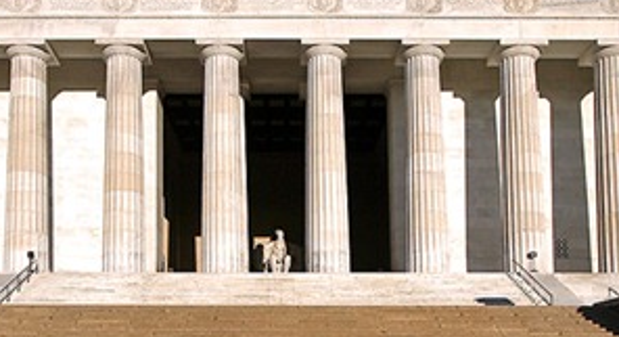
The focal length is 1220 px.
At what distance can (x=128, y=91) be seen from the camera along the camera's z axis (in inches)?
1891

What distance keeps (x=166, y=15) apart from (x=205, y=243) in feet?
30.1

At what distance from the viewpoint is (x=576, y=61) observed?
52902 mm

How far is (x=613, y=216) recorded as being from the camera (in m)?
47.8

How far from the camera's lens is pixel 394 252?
51.3 meters

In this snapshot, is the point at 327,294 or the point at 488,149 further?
the point at 488,149

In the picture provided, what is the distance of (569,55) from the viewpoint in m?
51.0

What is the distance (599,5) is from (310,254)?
49.7 ft

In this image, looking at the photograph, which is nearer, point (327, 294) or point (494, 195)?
point (327, 294)

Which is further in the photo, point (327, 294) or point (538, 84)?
point (538, 84)

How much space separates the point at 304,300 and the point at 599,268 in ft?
46.3

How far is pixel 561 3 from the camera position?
48.5m

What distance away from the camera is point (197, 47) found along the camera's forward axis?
49.0 m

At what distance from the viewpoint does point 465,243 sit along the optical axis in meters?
52.0

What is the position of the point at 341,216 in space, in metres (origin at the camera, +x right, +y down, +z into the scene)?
(1.26, 1.87, 47.41)

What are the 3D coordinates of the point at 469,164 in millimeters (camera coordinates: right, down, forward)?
(6897, -185, 52757)

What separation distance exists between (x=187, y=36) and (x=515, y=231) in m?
14.9

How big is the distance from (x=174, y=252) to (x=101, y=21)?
65.5ft

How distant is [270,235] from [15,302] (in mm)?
34277

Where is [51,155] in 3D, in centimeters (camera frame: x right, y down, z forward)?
(-1118, -54, 5232)

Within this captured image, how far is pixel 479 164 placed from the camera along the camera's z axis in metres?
52.8
